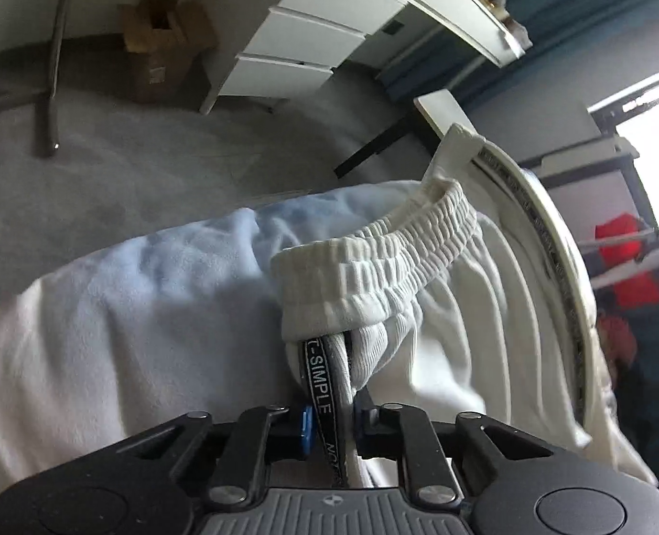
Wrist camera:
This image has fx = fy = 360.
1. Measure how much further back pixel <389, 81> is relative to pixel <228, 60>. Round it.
3 ft.
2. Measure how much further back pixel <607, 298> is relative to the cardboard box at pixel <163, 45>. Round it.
2 ft.
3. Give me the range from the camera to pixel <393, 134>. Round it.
4 ft.
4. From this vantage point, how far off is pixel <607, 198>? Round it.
4 ft.
